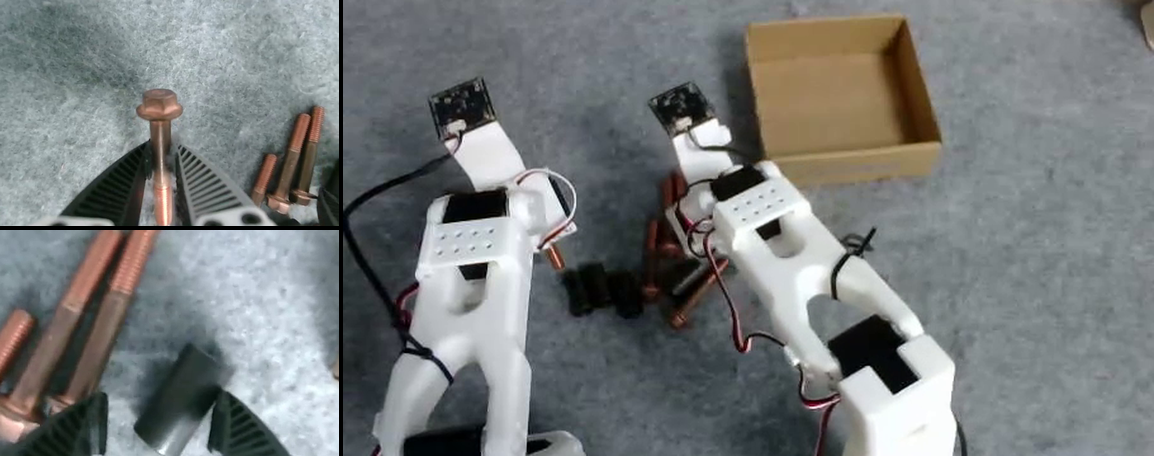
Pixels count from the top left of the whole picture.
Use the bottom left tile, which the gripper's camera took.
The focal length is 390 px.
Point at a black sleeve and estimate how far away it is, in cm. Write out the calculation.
Position in the image: (183, 393)
Edges: (151, 446), (210, 355)
Apparent span = √((210 - 151)² + (446 - 355)²) = 108 px
True span ≈ 3.5 cm
Distance = focal length · true span / apparent span = 390 · 3.5 / 108 = 12.6 cm
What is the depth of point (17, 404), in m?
0.124
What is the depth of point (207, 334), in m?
0.135
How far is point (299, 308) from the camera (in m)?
0.134
